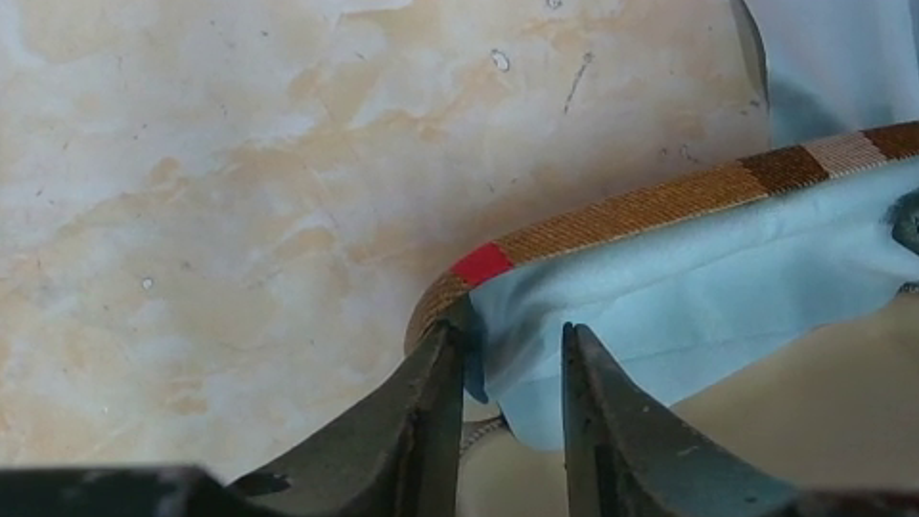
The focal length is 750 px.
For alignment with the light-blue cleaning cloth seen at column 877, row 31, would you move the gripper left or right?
right

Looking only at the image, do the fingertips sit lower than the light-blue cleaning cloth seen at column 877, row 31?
yes

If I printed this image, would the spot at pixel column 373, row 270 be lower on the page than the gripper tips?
no

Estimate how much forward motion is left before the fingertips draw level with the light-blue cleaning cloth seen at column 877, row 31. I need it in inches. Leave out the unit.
4.8

